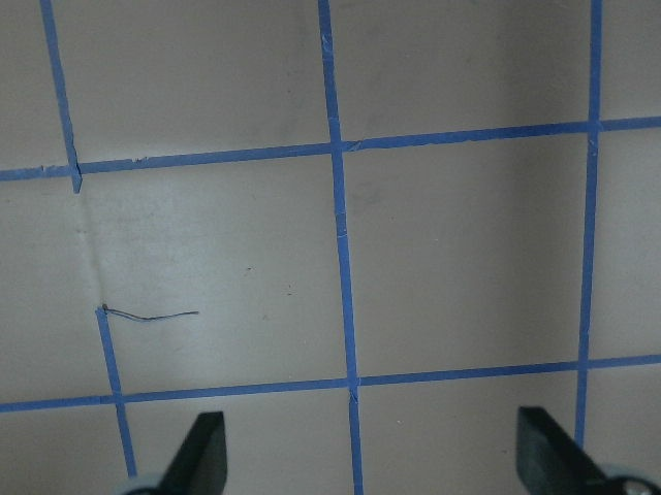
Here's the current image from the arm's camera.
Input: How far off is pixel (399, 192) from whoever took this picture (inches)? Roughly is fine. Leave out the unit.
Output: 18
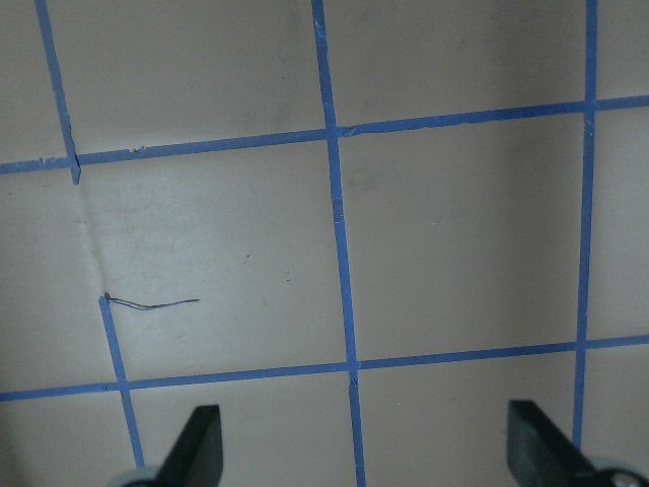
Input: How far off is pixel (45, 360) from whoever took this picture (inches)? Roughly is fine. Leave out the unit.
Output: 20
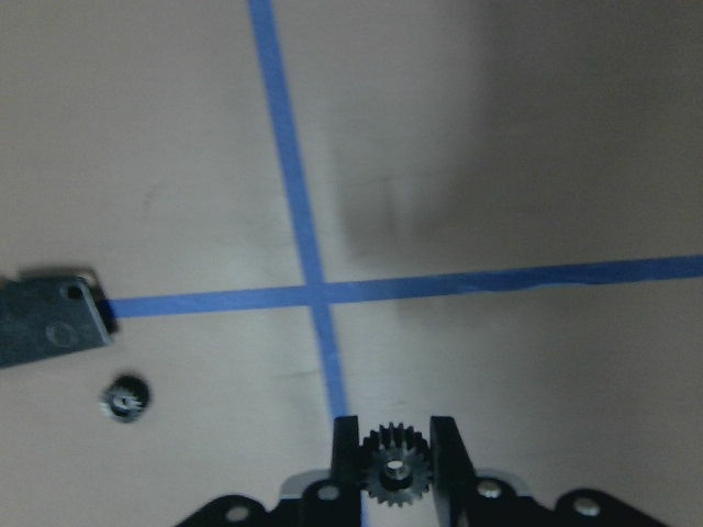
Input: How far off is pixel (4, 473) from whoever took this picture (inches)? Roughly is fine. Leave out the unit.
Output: 11
